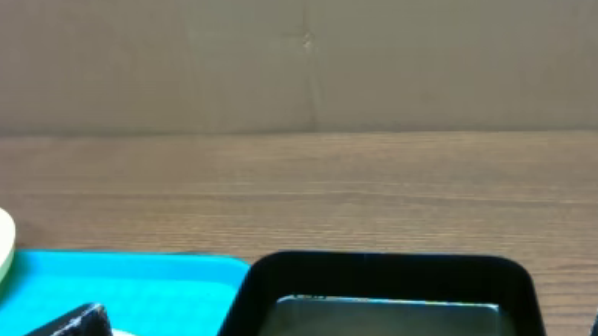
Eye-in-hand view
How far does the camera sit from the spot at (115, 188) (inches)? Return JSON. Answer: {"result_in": 22.8}
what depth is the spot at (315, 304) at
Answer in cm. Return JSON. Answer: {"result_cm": 36.0}
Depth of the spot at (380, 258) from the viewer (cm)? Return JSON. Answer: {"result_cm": 34.1}
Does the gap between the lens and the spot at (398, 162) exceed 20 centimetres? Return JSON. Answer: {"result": true}
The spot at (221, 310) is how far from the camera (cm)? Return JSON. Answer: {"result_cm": 37.1}
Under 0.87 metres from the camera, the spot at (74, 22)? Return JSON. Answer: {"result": true}
